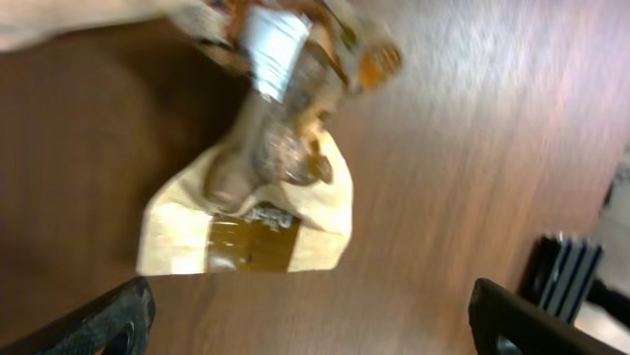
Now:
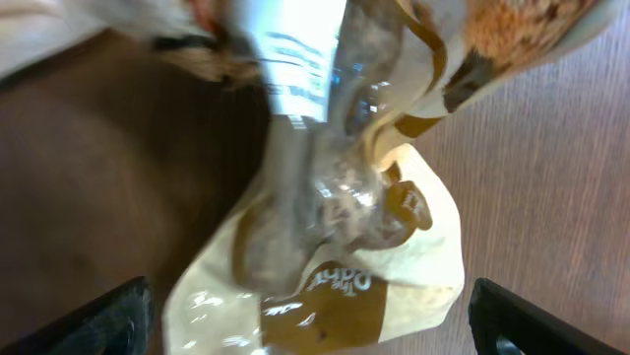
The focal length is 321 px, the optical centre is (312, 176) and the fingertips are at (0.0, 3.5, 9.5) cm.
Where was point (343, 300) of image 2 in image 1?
[269, 234]
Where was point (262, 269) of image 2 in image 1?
[222, 191]
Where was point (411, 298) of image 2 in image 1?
[314, 237]
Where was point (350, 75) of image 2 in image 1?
[298, 82]
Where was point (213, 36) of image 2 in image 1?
[231, 45]
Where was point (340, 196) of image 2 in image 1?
[280, 149]
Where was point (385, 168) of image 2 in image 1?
[309, 140]
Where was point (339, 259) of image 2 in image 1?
[271, 200]
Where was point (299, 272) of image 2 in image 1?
[244, 199]
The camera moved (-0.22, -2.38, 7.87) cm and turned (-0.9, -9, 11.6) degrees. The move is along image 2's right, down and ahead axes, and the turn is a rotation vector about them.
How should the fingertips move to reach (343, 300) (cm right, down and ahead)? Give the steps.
Same point in image 1: (269, 234)
Lens distortion: small
Without the rotation = (269, 234) rotated by (0.9, 9, -11.6) degrees = (331, 231)
Parallax in y = 231 - 300 = -69 px
Pixels from centre = 231 - 176 = 55 px
Depth = (focal length * move down - pixels from centre * move ahead) / parallax = (321 * (-2.38) - 55 * 7.87) / (-69) = (-763.98 - 432.85) / (-69) = -1196.83 / (-69) = 17.3 cm
Right of the camera = (x - centre x) * depth / focal length = (343 - 312) * 17.3 / 321 = 1.7 cm
Down from the camera = (y - centre y) * depth / focal length = (300 - 176) * 17.3 / 321 = 6.7 cm
Offset = (right, down, depth) - fingertips = (1.7, 6.7, 17.3) - (0.0, 3.5, 9.5) = (1.7, 3.2, 7.8) cm
Between the fingers? no
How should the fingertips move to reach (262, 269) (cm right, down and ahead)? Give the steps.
Same point in image 1: (222, 191)
Lens distortion: small
Without the rotation = (222, 191) rotated by (0.9, 9, -11.6) degrees = (278, 198)
Parallax in y = 198 - 269 = -71 px
Pixels from centre = 198 - 176 = 22 px
Depth = (focal length * move down - pixels from centre * move ahead) / parallax = (321 * (-2.38) - 22 * 7.87) / (-71) = (-763.98 - 173.14) / (-71) = -937.12 / (-71) = 13.2 cm
Right of the camera = (x - centre x) * depth / focal length = (262 - 312) * 13.2 / 321 = -2.1 cm
Down from the camera = (y - centre y) * depth / focal length = (269 - 176) * 13.2 / 321 = 3.8 cm
Offset = (right, down, depth) - fingertips = (-2.1, 3.8, 13.2) - (0.0, 3.5, 9.5) = (-2.1, 0.3, 3.7) cm
Between the fingers? no
